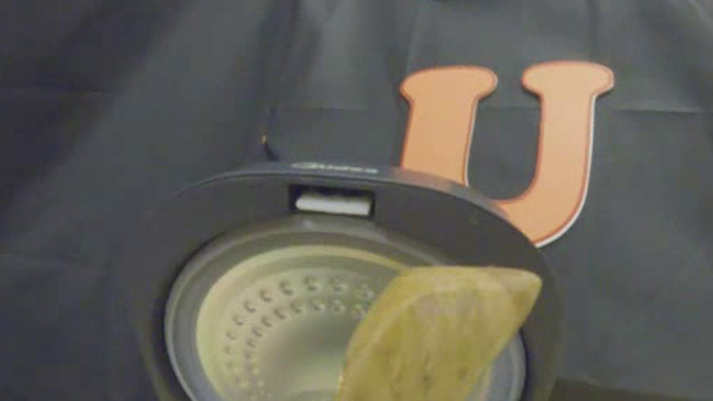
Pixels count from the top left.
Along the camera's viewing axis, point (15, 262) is 77.4 cm out.
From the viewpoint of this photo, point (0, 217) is 78.1 cm away.
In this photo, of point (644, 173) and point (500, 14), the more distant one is point (500, 14).
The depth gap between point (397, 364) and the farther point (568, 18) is 48.7 cm.
